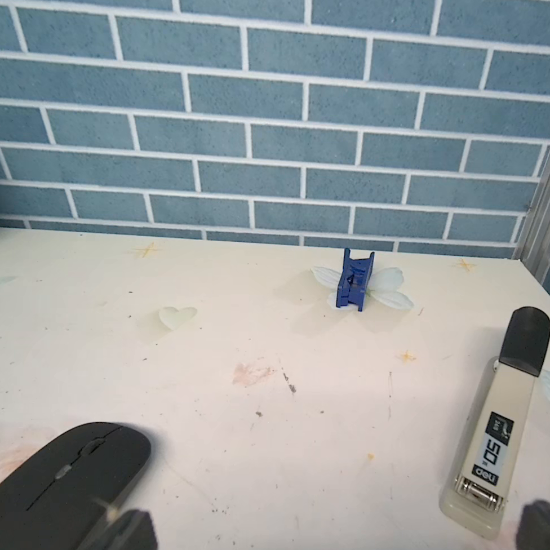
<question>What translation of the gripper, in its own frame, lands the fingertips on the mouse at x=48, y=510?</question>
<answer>14.7 centimetres left, 9.3 centimetres down and 6.9 centimetres forward.</answer>
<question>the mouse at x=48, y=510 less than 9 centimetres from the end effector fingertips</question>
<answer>No.</answer>
